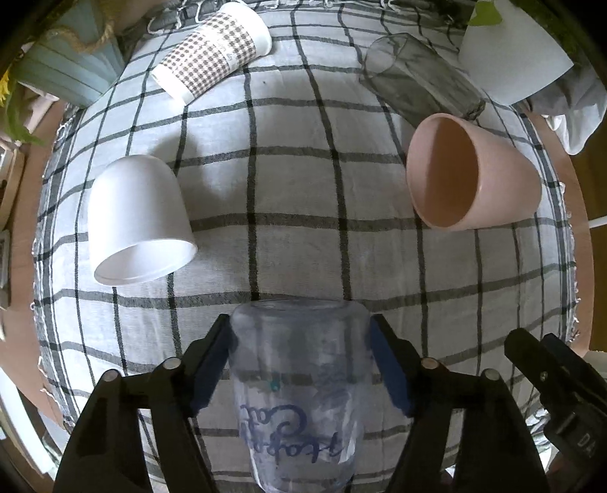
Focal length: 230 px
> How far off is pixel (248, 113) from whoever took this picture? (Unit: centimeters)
15.8
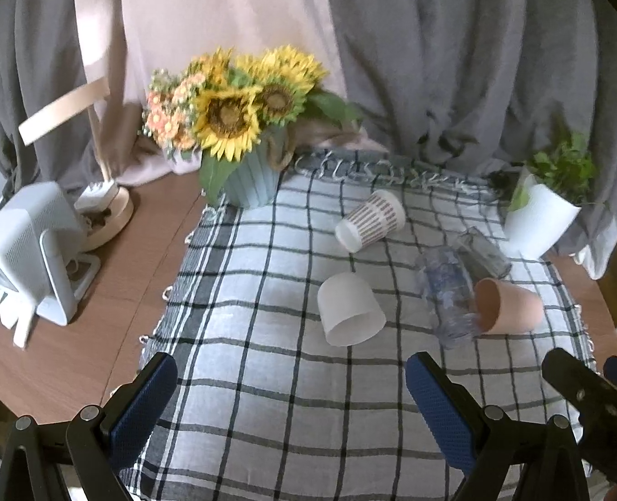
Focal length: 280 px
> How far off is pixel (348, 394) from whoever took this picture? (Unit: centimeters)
26.9
